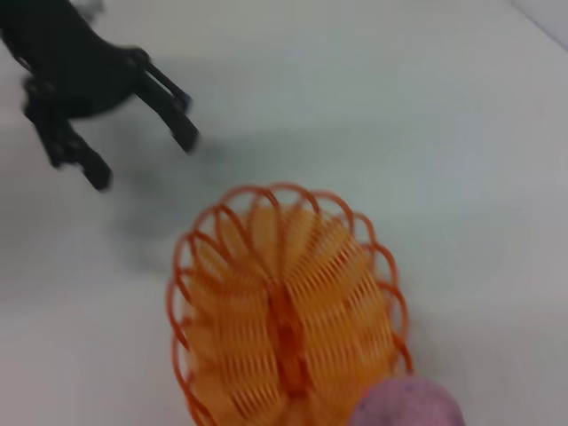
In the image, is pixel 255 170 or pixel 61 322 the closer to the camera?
pixel 61 322

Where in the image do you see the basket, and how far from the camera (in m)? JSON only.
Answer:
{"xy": [286, 314], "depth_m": 0.325}

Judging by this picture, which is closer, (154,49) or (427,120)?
(427,120)

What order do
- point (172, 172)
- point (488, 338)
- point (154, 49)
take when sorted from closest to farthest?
point (488, 338)
point (172, 172)
point (154, 49)

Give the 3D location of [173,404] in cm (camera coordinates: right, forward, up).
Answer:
(-6.3, 29.5, -10.3)

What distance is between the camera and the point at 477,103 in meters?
0.493

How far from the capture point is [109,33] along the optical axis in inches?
22.58

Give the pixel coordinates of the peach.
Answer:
[407,404]

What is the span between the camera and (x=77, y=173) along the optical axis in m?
0.422

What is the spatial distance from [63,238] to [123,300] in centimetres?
7.4

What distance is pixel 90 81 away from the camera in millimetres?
348

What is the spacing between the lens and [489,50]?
1.834ft

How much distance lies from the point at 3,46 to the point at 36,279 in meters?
0.311

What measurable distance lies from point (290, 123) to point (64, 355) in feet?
0.852

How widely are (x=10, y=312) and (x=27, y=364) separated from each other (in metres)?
0.041

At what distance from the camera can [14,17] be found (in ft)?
1.106

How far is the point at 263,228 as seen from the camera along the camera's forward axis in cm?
35.0

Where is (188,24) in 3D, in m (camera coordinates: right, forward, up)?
(-0.110, 0.590, 0.207)

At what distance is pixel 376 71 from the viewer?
529mm
